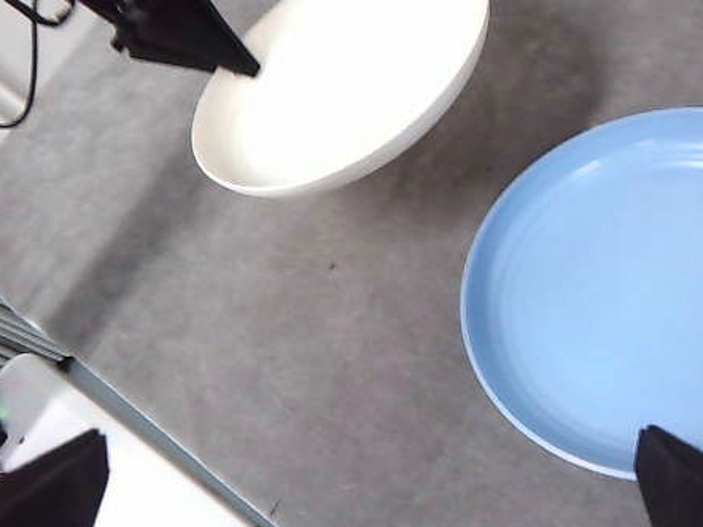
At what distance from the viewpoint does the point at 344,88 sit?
0.45 meters

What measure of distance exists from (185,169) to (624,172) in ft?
1.18

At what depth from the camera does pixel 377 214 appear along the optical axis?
48.0 centimetres

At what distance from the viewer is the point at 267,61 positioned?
47.2cm

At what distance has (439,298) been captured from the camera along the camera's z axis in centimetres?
42.8

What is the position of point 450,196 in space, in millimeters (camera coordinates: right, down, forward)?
(64, -43, 457)

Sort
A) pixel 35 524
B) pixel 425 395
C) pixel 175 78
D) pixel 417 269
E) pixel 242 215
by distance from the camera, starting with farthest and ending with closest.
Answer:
pixel 175 78 > pixel 242 215 > pixel 417 269 > pixel 425 395 > pixel 35 524

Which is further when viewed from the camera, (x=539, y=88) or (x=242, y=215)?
(x=242, y=215)

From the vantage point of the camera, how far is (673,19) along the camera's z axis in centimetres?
43.7

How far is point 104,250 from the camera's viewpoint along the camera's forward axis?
609 millimetres

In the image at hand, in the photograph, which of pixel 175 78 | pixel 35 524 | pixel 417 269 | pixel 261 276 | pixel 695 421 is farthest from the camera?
pixel 175 78

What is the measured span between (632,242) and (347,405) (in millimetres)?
186

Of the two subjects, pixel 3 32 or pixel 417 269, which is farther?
pixel 3 32

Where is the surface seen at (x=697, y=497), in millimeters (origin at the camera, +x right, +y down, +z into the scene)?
(49, 33, 99)

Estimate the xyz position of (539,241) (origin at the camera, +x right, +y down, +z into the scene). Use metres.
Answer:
(0.106, -0.013, 0.402)

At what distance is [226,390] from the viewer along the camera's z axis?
47.7 centimetres

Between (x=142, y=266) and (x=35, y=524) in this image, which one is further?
(x=142, y=266)

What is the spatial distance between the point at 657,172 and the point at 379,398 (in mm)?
200

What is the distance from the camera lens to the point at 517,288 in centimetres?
39.6

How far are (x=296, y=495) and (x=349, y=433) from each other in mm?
47

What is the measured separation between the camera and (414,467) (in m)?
0.39

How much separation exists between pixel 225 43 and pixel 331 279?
0.16 m

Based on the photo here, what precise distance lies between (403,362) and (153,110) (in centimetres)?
38.1
